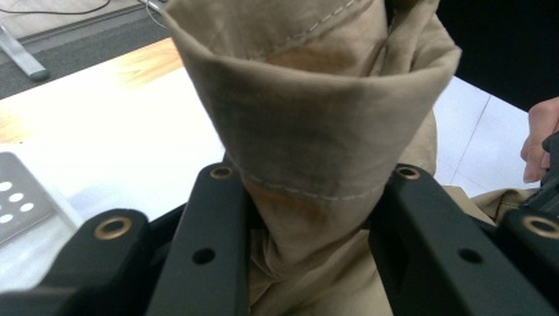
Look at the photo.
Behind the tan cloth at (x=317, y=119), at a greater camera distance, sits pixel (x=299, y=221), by 2 centimeters.
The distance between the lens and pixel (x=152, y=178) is 30 centimeters.
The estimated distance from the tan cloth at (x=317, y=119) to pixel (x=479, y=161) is 46 centimeters.
